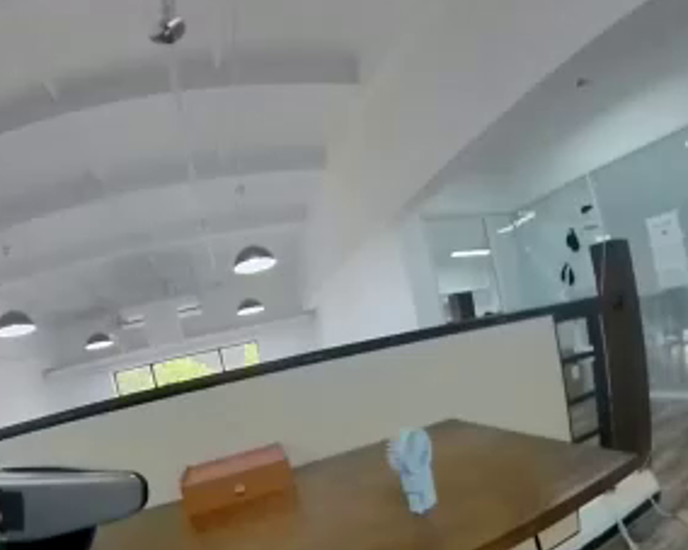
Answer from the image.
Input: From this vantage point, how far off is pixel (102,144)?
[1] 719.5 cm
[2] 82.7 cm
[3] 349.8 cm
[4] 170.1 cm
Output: 3
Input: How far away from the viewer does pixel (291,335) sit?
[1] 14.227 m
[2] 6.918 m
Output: 2
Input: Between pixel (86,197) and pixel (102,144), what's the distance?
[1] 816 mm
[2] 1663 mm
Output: 1
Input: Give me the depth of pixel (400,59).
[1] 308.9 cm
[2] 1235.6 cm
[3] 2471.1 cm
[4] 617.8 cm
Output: 1
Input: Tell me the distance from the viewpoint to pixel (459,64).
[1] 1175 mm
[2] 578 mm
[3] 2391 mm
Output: 3
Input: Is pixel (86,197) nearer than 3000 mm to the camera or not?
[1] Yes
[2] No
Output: 2
